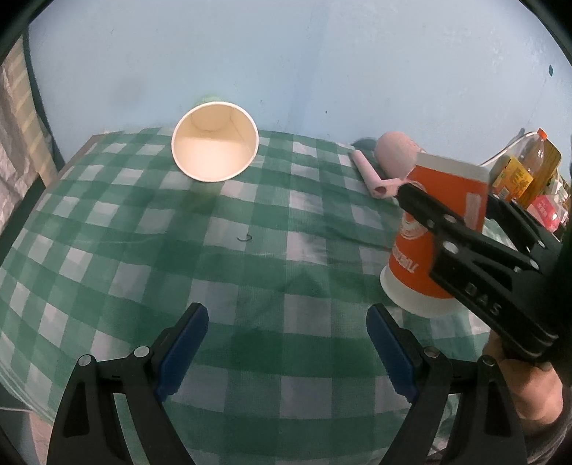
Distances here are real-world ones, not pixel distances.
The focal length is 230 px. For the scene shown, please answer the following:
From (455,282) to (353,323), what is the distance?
0.312ft

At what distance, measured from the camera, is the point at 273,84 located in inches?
10.82

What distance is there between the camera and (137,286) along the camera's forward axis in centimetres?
14.0

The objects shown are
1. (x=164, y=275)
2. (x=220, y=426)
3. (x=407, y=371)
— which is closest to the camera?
(x=407, y=371)

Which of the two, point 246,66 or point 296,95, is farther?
point 296,95

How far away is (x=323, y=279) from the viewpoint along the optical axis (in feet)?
0.581

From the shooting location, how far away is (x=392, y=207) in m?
0.263

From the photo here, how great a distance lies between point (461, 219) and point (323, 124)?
0.290m

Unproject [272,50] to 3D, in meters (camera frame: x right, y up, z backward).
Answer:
(-0.019, 0.250, -0.233)

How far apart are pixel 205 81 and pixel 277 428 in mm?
391

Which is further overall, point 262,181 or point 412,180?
point 262,181

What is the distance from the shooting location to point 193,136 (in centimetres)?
21.0

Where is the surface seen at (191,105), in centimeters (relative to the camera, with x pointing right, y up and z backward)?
(-14.4, 19.6, -28.4)

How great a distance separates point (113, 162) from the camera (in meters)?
0.223

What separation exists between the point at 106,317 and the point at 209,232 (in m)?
0.112

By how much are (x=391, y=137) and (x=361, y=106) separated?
0.249 feet

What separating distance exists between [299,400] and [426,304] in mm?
108

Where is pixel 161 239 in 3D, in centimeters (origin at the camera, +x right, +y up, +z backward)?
(-10.5, -0.5, -17.0)

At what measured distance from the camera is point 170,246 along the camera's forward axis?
16.8 cm

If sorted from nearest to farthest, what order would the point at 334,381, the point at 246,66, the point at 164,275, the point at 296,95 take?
1. the point at 334,381
2. the point at 164,275
3. the point at 246,66
4. the point at 296,95

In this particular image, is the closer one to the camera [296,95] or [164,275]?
[164,275]

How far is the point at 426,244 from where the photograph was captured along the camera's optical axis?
12.4 centimetres

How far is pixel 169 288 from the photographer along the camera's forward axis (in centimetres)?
14.5
